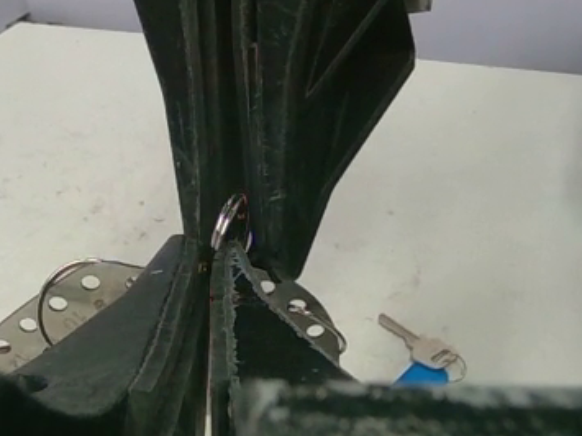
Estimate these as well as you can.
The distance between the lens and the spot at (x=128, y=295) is 11 cm.
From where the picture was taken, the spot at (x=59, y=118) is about 67 cm away.
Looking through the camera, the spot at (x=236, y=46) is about 15 cm away.
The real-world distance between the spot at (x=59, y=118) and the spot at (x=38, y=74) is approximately 12 cm.
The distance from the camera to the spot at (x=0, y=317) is 46 cm.
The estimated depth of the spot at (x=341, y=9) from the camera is 17 cm.
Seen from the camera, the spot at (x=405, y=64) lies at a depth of 19 cm.
